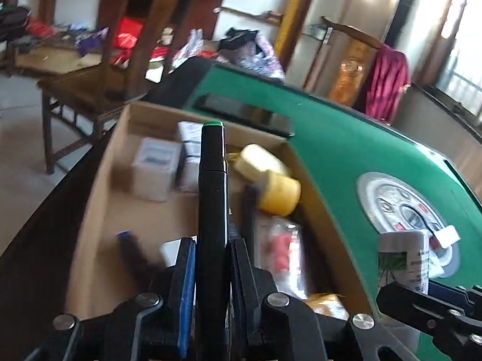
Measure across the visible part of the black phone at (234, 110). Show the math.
True size ≈ 16.6 cm
Endpoints: (197, 99), (292, 128)
Size in pixels = sqrt((292 - 197)^2 + (128 - 99)^2) = 99 px
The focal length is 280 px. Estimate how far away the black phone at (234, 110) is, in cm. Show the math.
Depth = focal length * true size / size in pixels = 280 * 16.6 / 99 = 46.9 cm
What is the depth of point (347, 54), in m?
1.175
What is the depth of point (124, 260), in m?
0.186
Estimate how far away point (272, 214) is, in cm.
26.7
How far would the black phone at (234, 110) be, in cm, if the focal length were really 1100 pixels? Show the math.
Depth = focal length * true size / size in pixels = 1100 * 16.6 / 99 = 184.4 cm
